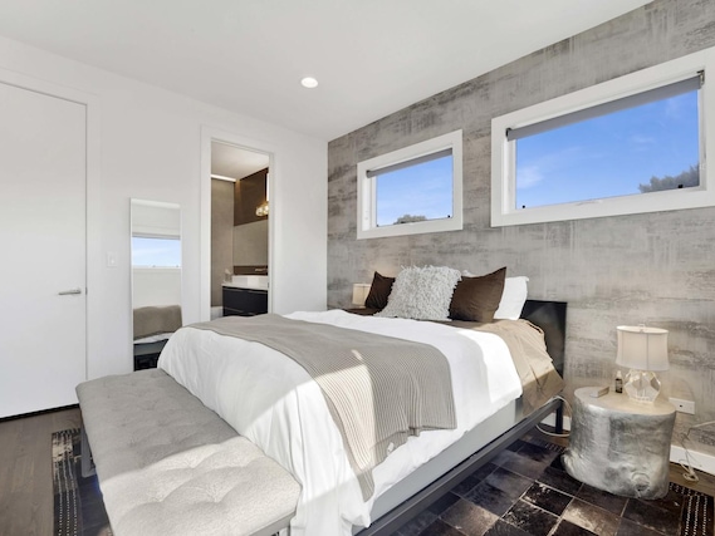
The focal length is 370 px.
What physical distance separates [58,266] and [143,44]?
1.85m

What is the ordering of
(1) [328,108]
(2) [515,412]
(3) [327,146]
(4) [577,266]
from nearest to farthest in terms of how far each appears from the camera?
(2) [515,412] < (4) [577,266] < (1) [328,108] < (3) [327,146]

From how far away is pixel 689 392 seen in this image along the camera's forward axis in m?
2.14

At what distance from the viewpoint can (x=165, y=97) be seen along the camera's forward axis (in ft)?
11.4

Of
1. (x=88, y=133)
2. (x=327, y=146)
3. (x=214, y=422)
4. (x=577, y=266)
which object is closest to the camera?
(x=214, y=422)

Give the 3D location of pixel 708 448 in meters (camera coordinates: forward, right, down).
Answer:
(2.07, 1.97, 1.01)

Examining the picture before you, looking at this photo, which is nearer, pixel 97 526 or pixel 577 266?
pixel 97 526

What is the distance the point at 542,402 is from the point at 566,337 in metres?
0.59

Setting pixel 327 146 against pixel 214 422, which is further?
pixel 327 146

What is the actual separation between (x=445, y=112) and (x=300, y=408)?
3134mm

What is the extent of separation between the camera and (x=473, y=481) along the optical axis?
1.95 m

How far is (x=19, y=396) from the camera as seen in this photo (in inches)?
109

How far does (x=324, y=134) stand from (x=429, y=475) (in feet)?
13.1

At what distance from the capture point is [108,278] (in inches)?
125

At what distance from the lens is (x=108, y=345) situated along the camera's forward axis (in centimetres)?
316

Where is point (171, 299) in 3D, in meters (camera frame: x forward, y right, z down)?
(3.46, -1.74, 0.29)

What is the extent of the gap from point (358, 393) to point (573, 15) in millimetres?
2782

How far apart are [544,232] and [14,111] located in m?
4.09

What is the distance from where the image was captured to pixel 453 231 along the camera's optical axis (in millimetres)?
3389

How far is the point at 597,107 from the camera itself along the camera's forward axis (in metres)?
2.59

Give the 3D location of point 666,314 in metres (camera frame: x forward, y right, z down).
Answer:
(2.21, 1.85, 0.28)

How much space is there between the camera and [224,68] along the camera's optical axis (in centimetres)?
309

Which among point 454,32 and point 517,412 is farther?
point 454,32
